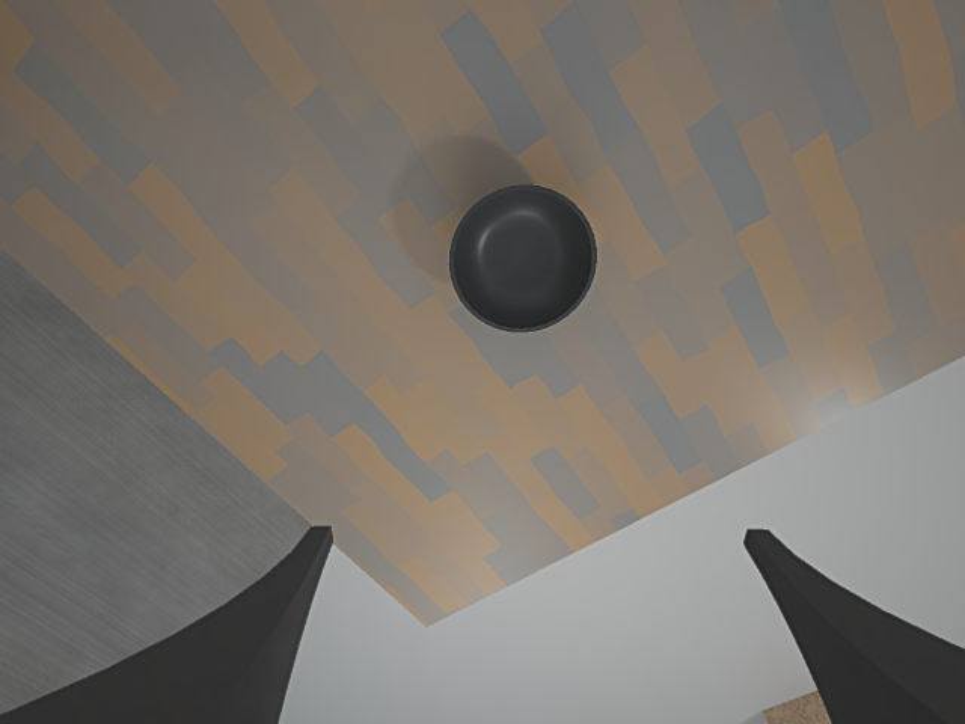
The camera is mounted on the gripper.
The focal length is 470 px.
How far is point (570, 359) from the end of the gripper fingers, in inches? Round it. About 10 inches.
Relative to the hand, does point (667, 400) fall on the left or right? Right.
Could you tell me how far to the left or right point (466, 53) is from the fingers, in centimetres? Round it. Left: 2 centimetres.
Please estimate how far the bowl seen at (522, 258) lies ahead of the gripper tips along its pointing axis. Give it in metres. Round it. About 0.24 metres.
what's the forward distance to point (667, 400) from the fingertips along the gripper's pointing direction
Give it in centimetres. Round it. About 25 centimetres.
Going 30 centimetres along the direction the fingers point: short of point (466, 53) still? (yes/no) No.
